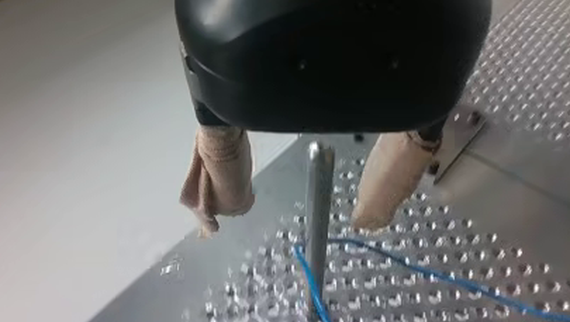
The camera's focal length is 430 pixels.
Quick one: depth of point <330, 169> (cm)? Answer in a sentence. The range from the camera to point <330, 169> is 18.4 centimetres.
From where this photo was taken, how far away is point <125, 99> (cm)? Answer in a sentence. The z-distance from the camera to point <125, 99> is 152.1 centimetres.
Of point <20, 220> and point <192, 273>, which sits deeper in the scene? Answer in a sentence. Comparing point <192, 273> and point <20, 220>, the more distant object is point <20, 220>.
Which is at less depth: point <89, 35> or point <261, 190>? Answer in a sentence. Between point <89, 35> and point <261, 190>, the one closer to the camera is point <261, 190>.
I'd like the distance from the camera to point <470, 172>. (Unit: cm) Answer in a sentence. The distance from the camera to point <470, 172> comes out to 37.2 centimetres.
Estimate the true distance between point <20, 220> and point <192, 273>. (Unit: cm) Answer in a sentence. The direct distance between point <20, 220> and point <192, 273> works out to 110.1 centimetres.
